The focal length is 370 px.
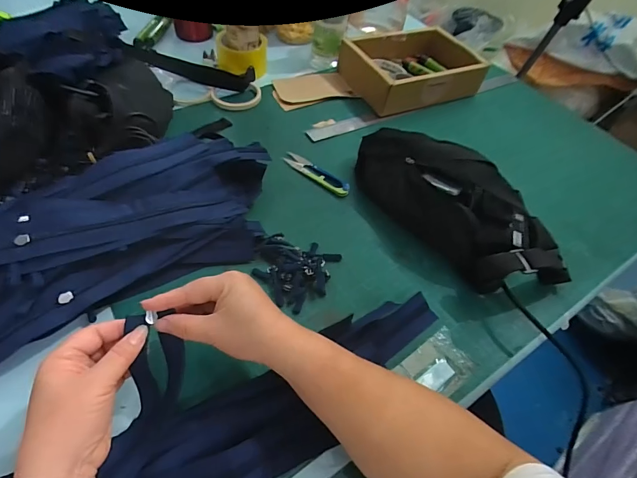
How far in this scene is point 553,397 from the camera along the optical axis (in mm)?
1156

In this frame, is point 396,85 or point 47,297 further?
point 396,85

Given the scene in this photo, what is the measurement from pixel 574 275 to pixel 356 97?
18.06 inches

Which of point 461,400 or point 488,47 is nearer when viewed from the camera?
point 461,400

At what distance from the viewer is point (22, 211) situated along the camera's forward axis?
36.9 centimetres

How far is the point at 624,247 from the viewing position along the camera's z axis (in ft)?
1.67

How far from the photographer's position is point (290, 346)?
302mm

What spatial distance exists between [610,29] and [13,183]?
66.81 inches

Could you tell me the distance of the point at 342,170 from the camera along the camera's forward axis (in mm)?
574

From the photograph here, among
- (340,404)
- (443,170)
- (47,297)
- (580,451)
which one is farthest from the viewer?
(580,451)

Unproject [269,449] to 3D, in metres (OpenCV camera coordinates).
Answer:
(-0.046, 0.192, 0.332)

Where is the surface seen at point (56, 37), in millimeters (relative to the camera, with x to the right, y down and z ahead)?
(-419, -321, 563)

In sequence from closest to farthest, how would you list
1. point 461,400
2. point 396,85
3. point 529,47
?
1. point 461,400
2. point 396,85
3. point 529,47

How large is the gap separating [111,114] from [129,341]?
0.32m

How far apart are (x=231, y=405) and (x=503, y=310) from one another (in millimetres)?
340

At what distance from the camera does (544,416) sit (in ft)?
3.92

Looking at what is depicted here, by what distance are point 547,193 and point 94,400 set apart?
2.217 feet

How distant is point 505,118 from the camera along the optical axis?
72.1cm

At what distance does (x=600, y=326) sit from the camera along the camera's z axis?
1.14 m

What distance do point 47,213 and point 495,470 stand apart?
47.3cm

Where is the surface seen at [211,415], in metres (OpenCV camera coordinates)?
(-0.097, 0.160, 0.326)

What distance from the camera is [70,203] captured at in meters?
0.38

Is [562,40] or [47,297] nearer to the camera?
[47,297]
